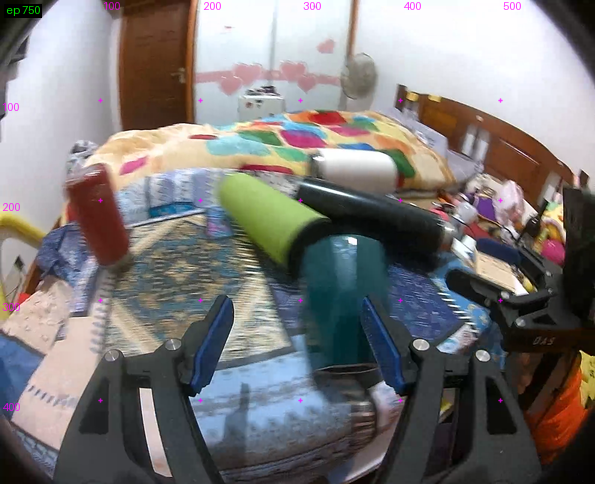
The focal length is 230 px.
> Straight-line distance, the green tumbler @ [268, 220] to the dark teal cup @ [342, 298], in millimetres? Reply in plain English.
From the green tumbler @ [268, 220] to the dark teal cup @ [342, 298] it is 118 mm.
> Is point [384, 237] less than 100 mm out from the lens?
No
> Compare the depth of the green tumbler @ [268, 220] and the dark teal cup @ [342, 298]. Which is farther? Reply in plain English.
From the camera's viewpoint, the farther of the green tumbler @ [268, 220] and the dark teal cup @ [342, 298] is the green tumbler.
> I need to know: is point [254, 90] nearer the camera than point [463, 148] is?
No
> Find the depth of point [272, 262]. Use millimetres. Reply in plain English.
Relative to the camera, point [272, 262] sits at a depth of 249 mm.
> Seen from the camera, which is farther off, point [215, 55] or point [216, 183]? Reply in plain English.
Looking at point [215, 55] and point [216, 183], the one further back is point [215, 55].
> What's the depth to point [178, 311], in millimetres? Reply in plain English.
The range from the camera to point [178, 311] is 187 mm.
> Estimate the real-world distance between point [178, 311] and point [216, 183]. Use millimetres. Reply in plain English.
Point [178, 311] and point [216, 183] sit about 373 mm from each other.
